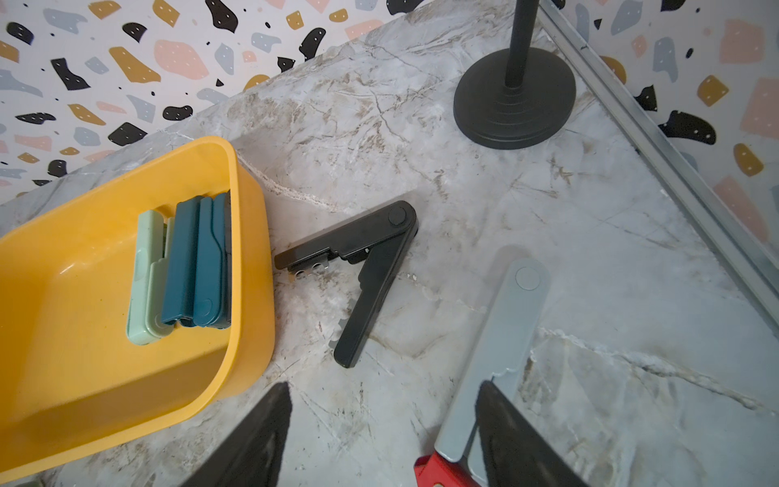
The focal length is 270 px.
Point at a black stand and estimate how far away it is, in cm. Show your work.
Position in the image: (515, 95)
Edges: (485, 56), (569, 116)
Span in pixels = √((569 − 485)² + (116 − 56)²) = 103 px
Physical span ≈ 10.8 cm
Depth = focal length × physical span / span in pixels = 270 × 10.8 / 103 = 28.3 cm
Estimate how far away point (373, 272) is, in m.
0.239
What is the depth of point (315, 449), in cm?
22.2
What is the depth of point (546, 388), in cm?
19.6
